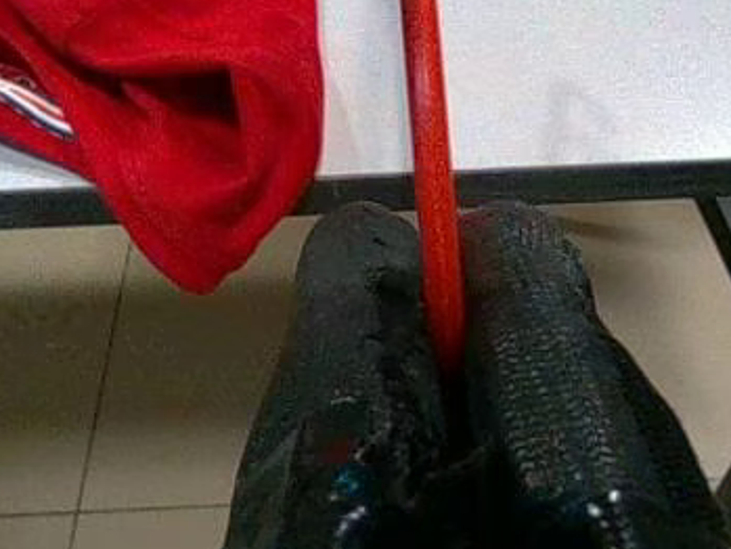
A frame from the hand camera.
### I need to know if pixel [386, 179] is closer than 10 cm to the camera.
no

### Which is closer to the camera if you compare pixel [30, 147] and pixel [313, 363]?
pixel [313, 363]

### please estimate depth for pixel [558, 3]
31 cm

### camera distance: pixel [478, 344] less than pixel [499, 158]?
yes

### what is distance between pixel [313, 363] and pixel [558, 3]
28 cm

